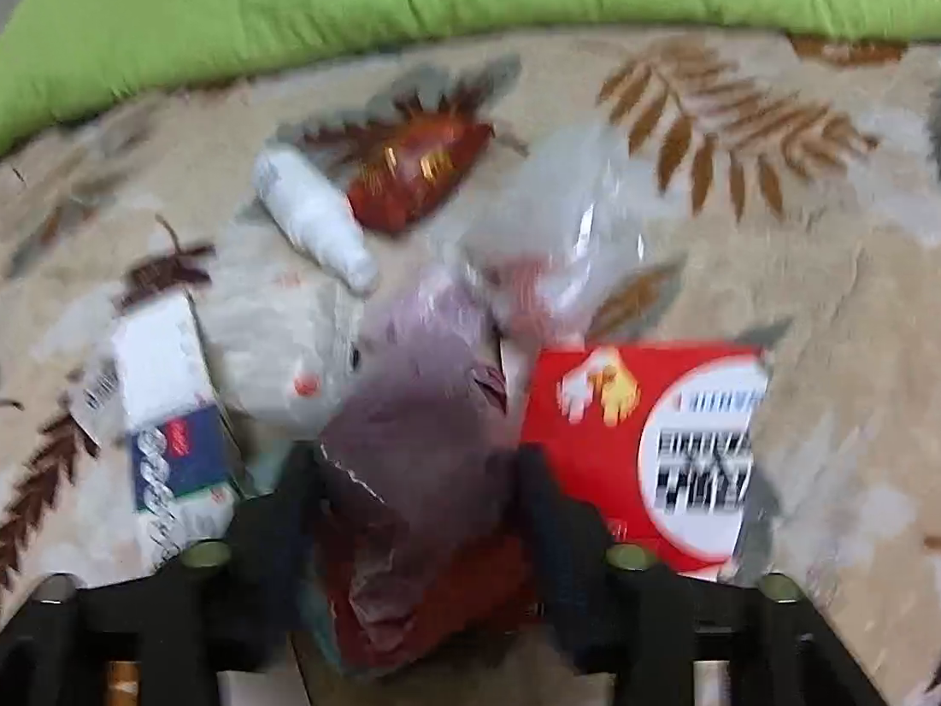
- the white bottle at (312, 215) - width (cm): 3.0
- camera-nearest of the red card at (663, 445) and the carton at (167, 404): red card
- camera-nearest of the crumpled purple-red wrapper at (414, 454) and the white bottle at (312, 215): crumpled purple-red wrapper
